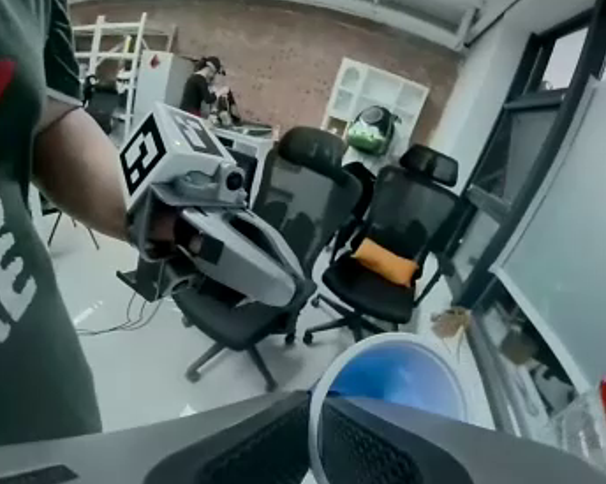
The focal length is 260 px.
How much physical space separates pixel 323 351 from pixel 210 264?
1.458m

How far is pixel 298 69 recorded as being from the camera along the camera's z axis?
2.963m

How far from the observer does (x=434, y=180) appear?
1.446m

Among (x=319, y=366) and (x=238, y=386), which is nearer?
(x=238, y=386)

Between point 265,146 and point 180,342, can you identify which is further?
point 265,146

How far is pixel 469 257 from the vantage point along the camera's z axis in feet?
6.238

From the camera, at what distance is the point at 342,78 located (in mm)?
2743

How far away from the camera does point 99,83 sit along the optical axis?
2.905 metres

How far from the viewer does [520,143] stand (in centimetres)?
151.3

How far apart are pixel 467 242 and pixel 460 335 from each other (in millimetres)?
1001

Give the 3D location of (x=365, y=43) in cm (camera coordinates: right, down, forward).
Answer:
(69.3, -235.2, 268.7)

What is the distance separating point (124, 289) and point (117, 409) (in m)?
0.763

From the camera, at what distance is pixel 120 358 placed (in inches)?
43.61

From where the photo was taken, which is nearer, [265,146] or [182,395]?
[182,395]

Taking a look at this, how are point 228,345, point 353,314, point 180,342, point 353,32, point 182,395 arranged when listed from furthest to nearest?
point 353,32 → point 353,314 → point 180,342 → point 182,395 → point 228,345

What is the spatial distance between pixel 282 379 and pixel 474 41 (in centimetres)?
365.9

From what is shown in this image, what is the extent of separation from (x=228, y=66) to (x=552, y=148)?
3.553 meters

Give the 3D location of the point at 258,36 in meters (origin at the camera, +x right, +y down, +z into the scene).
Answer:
(-0.593, -2.574, 2.883)

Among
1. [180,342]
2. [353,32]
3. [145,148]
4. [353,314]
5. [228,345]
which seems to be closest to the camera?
[145,148]

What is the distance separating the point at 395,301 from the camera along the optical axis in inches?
50.77

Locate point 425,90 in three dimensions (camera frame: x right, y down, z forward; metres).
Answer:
(1.331, -1.710, 2.579)

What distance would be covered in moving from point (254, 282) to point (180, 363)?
128.8cm

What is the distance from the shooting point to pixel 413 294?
137.1cm
